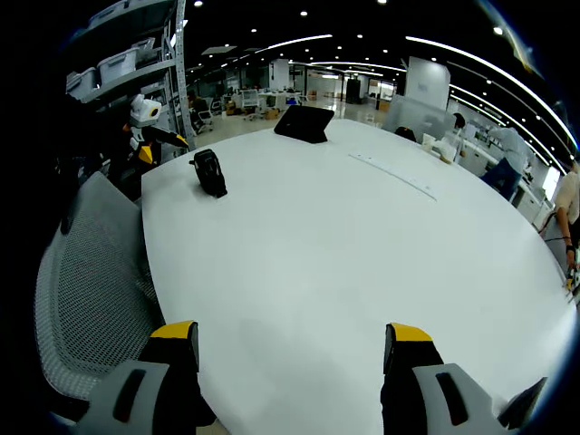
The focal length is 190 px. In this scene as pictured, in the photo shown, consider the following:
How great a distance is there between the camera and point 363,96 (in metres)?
4.76

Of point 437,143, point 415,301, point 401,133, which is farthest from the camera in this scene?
point 401,133

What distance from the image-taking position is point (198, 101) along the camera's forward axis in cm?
319.1

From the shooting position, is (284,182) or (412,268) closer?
(412,268)

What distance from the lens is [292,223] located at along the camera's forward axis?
0.31 meters

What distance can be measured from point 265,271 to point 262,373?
0.13 metres

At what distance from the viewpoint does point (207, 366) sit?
14.8 cm

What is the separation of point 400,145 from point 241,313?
887mm

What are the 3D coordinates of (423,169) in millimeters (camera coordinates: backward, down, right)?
(-526, -212, 456)

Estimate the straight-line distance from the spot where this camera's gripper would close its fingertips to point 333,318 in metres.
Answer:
0.09

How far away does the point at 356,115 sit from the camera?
4.18 metres

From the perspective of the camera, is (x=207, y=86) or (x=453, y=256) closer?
(x=453, y=256)

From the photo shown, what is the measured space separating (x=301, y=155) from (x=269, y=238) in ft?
1.10

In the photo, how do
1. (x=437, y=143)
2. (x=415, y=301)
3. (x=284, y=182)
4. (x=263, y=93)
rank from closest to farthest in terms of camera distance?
(x=415, y=301) → (x=284, y=182) → (x=437, y=143) → (x=263, y=93)

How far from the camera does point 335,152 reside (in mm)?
551

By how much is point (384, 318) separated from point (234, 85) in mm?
6205

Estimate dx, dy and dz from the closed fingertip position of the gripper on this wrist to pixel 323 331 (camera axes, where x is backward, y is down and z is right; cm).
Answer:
(-5.9, 4.7, 3.1)

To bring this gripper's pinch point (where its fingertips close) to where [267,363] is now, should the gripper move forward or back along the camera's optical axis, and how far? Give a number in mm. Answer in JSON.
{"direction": "forward", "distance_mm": 32}

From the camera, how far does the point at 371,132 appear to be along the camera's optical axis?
0.82m

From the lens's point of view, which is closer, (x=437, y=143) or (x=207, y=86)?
(x=437, y=143)

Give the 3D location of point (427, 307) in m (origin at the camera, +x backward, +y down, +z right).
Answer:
(-0.193, 0.103, 0.180)

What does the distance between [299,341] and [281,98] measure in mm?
4873

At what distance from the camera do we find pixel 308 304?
20.9 cm

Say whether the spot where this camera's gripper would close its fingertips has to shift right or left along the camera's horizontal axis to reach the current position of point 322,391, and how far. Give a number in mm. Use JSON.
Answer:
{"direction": "right", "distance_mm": 25}

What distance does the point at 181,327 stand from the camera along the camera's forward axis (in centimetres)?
9.1

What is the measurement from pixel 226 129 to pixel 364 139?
348.4cm

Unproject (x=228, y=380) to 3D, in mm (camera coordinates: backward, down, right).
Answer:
(-140, 149, -62)
